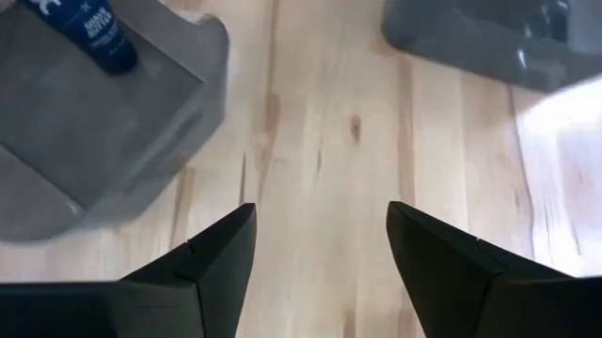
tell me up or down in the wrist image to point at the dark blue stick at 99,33 up
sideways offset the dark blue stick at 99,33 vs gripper left: 0.131 m
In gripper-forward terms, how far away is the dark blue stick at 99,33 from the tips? 0.103 m
